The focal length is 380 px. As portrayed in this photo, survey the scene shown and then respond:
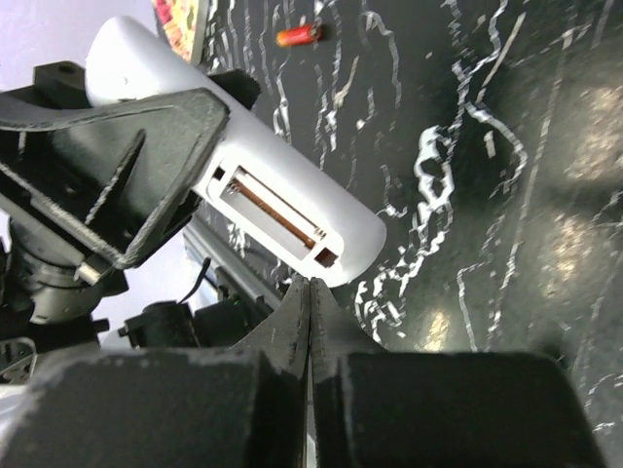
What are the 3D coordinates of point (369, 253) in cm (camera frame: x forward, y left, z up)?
(16.1, -2.3, -0.6)

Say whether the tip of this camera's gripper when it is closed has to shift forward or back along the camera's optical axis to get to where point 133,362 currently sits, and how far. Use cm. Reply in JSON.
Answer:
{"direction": "back", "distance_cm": 11.5}

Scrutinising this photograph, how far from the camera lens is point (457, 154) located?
0.188 metres

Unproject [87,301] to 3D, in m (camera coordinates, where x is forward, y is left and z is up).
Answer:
(0.240, 0.145, -0.040)

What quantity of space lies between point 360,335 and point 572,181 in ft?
0.379

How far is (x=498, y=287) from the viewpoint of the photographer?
0.186m

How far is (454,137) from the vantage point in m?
0.186

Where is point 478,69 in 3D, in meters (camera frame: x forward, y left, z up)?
(0.167, -0.072, 0.074)

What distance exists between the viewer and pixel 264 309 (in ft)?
1.550

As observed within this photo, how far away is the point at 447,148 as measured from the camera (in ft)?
0.628

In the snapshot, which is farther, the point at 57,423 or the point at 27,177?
the point at 27,177

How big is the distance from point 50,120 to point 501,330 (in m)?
0.222

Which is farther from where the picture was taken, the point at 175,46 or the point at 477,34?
the point at 175,46

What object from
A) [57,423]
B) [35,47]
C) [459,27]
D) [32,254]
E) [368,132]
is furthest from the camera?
[35,47]

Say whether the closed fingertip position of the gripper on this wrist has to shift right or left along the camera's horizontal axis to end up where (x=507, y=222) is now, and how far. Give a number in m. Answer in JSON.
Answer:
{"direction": "right", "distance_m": 0.090}

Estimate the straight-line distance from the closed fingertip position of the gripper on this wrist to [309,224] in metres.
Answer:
0.025

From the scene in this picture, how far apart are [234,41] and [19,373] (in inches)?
12.67

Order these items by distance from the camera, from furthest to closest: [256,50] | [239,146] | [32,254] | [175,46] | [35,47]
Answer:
[35,47] > [175,46] > [256,50] > [32,254] > [239,146]

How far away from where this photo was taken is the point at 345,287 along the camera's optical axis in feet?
0.998

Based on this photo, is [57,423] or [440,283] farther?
[440,283]

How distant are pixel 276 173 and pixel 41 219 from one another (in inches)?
4.21

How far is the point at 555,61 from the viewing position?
0.464 ft

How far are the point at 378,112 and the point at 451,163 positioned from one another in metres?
0.059

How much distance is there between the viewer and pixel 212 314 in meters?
0.486

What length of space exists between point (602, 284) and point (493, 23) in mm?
114

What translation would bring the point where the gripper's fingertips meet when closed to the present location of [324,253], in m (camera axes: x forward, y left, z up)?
(0.012, -0.006, 0.013)

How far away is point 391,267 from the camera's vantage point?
0.821ft
